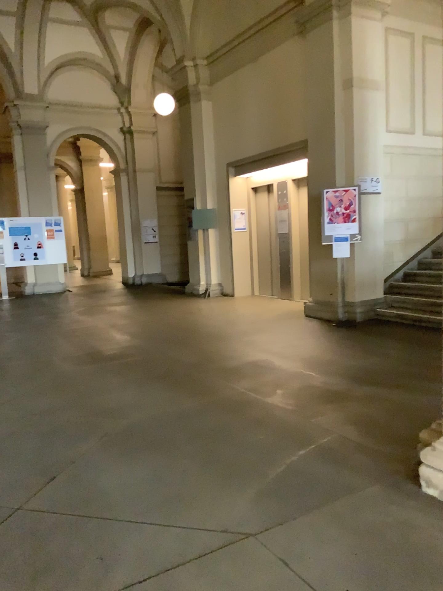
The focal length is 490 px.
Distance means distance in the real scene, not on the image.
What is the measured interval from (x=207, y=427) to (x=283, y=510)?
1076mm

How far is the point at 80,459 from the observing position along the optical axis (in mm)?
2832

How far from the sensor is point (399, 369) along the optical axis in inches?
166

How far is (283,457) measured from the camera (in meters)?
2.75

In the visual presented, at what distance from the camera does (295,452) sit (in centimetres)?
280

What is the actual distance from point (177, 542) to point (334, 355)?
3.07 metres

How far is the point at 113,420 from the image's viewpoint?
3.42 metres

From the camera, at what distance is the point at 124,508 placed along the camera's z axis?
231cm

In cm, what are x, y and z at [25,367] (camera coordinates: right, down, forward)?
(-195, 78, 491)

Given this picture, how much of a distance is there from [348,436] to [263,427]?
55 cm

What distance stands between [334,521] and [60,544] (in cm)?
117

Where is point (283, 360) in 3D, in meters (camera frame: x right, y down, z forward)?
(0.61, 0.69, 4.73)

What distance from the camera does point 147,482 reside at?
254 cm

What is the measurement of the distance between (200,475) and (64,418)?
1376mm

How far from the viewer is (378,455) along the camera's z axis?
8.87 feet

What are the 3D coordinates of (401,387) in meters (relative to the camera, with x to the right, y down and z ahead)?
(1.39, 0.76, 3.76)

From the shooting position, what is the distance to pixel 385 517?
6.98ft
